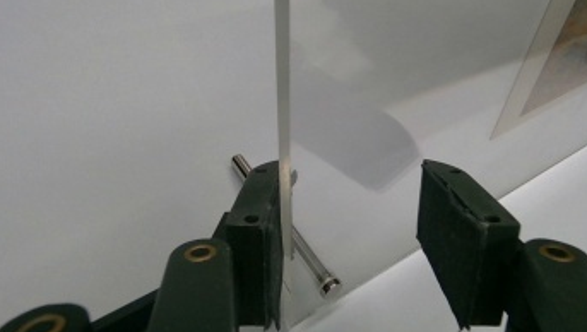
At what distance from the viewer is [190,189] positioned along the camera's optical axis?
0.482ft

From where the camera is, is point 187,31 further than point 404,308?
Yes

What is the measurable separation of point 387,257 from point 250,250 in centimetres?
7.3

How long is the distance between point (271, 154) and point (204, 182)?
31 millimetres

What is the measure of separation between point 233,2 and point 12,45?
114 mm

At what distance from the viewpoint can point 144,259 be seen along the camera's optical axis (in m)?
0.128

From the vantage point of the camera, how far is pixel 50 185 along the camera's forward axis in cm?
14.0

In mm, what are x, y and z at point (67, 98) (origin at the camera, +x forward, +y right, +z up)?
(166, -98, 30)

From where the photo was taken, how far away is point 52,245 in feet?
0.418

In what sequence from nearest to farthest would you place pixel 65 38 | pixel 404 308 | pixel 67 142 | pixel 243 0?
pixel 404 308 → pixel 67 142 → pixel 65 38 → pixel 243 0

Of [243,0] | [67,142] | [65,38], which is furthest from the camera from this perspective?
[243,0]

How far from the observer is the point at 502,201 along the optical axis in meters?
0.164

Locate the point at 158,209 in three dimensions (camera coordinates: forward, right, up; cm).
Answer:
(14.0, -5.0, -1.6)

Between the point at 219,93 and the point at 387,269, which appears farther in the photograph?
the point at 219,93

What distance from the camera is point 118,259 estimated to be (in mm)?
127

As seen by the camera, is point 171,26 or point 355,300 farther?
point 171,26

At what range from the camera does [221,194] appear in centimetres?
14.7

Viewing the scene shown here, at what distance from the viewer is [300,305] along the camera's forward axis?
0.389 feet

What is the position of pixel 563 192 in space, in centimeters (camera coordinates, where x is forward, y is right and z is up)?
(17.0, 13.0, -1.3)

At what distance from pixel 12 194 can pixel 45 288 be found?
40 millimetres

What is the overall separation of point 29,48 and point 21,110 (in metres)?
0.040

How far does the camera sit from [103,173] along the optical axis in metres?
0.146

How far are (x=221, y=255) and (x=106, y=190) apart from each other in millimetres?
91
